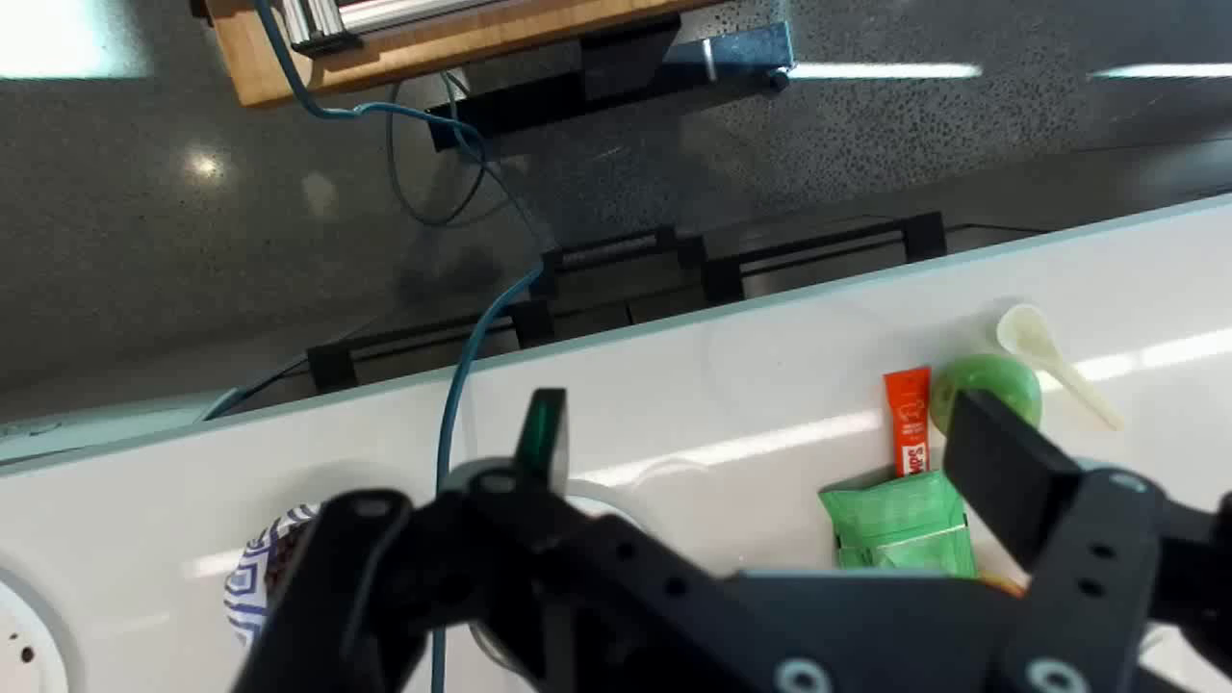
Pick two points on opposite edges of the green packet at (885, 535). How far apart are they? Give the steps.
True size ≈ 9.5 cm
Opposite edges: (837, 545), (966, 521)
Size in the image = sqrt((966 - 837)^2 + (545 - 521)^2) = 131 px
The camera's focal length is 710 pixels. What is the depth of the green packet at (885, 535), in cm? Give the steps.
Depth = focal length * true size / size in the image = 710 * 9.5 / 131 = 51.5 cm
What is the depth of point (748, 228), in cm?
134.0
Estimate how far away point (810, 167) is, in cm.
132.2
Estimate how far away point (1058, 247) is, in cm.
51.4
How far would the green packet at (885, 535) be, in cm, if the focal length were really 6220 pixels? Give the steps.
Depth = focal length * true size / size in the image = 6220 * 9.5 / 131 = 451.1 cm
